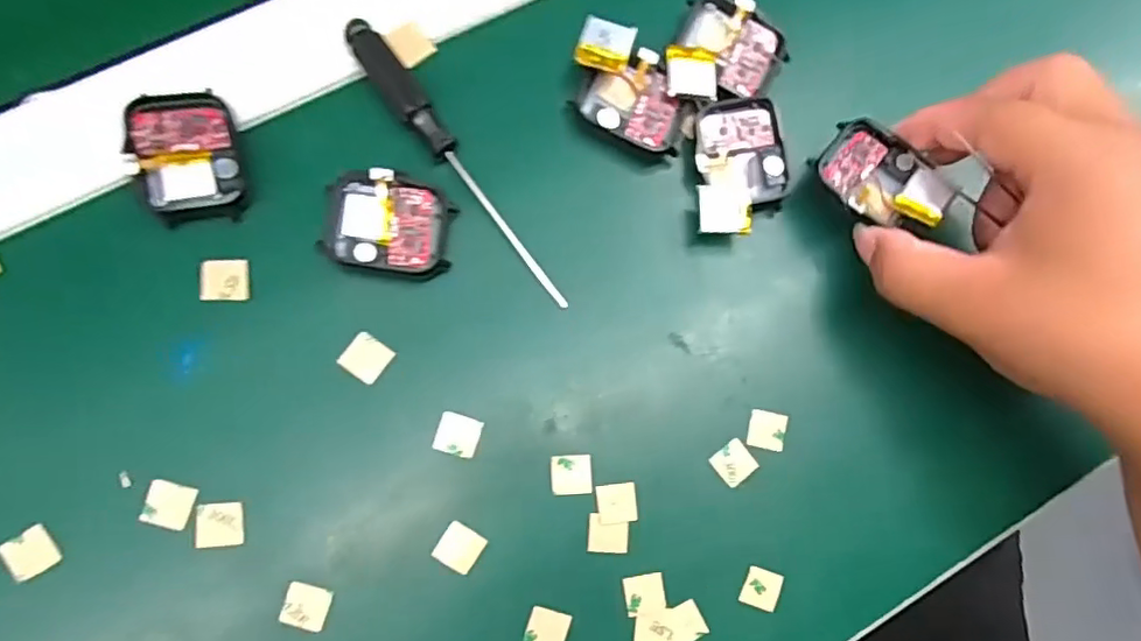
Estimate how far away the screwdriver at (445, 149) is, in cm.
26.6
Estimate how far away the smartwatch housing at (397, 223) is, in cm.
25.9
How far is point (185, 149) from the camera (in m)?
0.25
